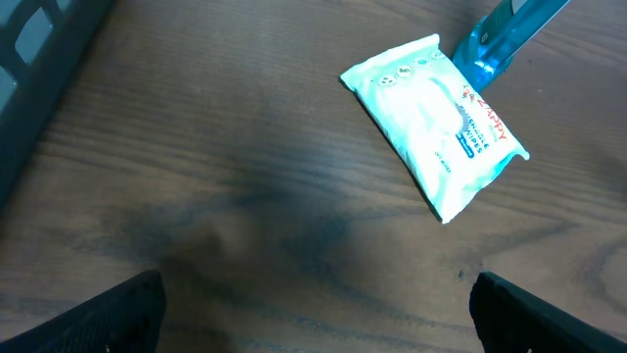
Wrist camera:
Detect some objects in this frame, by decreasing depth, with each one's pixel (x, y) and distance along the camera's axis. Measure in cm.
shiny blue metallic object: [487, 52], 23.9 cm
white wet wipes packet: [453, 142], 20.3 cm
dark plastic basket: [42, 42], 16.4 cm

